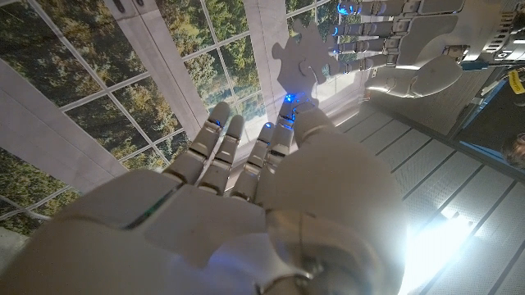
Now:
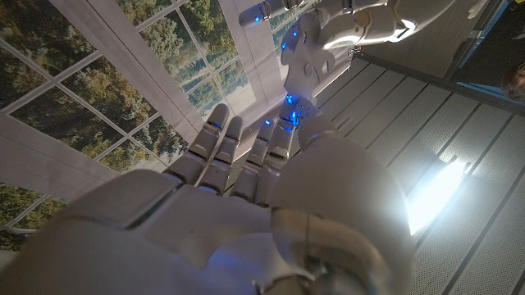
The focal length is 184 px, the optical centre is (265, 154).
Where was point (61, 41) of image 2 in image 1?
[122, 61]
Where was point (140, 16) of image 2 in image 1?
[187, 50]
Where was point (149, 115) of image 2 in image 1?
[175, 129]
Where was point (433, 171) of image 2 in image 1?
[435, 225]
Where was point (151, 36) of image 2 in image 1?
[192, 66]
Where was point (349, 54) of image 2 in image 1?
[359, 101]
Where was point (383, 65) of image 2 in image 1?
[390, 114]
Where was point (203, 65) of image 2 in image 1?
[230, 94]
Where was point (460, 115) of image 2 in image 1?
[463, 173]
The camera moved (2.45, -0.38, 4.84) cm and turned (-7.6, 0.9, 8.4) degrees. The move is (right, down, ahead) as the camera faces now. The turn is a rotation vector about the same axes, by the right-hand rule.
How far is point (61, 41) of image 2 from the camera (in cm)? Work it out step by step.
Same point in image 1: (122, 61)
Lens distortion: small, but non-square pixels can throw off triangulation
Estimated depth ≈ 39.6 cm
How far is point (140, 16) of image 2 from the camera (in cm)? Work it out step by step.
Same point in image 1: (187, 50)
Lens distortion: small, but non-square pixels can throw off triangulation
Estimated depth ≈ 45.0 cm
